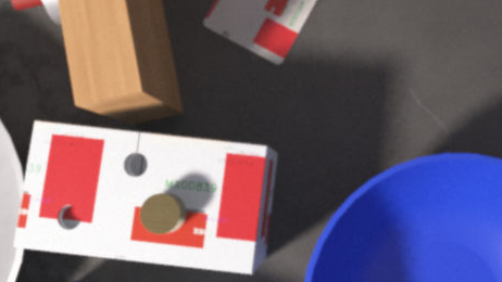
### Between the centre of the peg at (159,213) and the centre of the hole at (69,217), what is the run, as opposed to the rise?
5 cm.

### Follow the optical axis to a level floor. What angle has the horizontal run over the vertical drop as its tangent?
7 degrees.

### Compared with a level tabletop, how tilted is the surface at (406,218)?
38 degrees.

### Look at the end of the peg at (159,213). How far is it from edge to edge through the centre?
2 cm.

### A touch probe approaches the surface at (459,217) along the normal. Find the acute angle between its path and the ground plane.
54 degrees.

